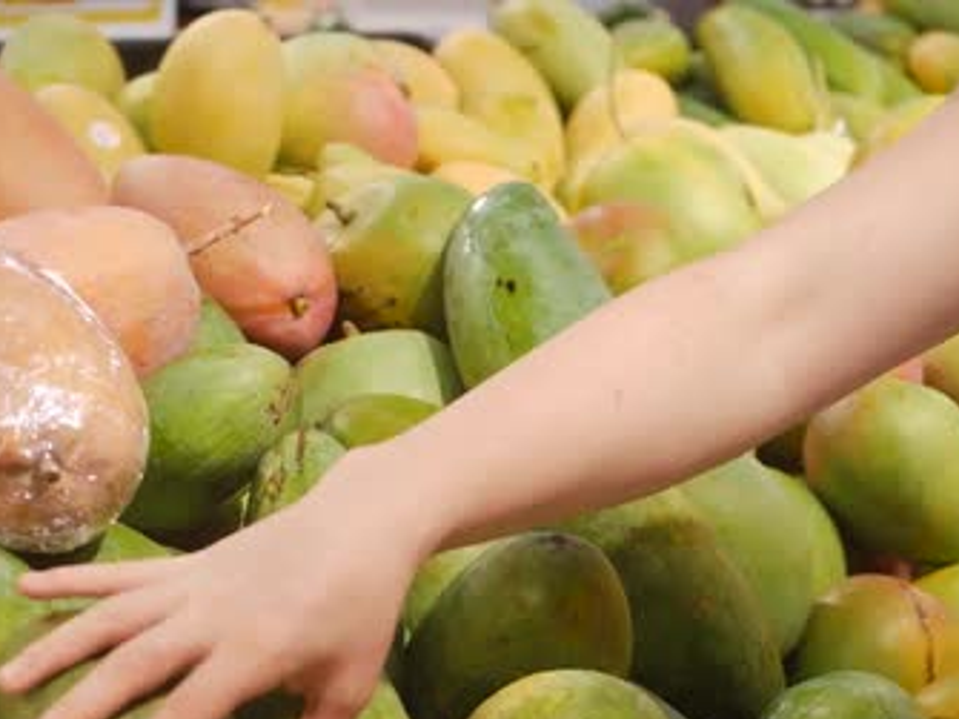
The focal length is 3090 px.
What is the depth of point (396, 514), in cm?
115.1
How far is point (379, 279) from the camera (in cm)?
165.6
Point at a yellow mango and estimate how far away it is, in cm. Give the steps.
Pixel: (677, 187)
Edges: (596, 156), (760, 222)
Apparent span = √((760 - 596)² + (222 - 156)²) = 177 px
Actual span ≈ 11.0 cm
Distance = focal length × actual span / apparent span = 3090 × 11.0 / 177 = 192.0 cm
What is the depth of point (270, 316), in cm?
158.1
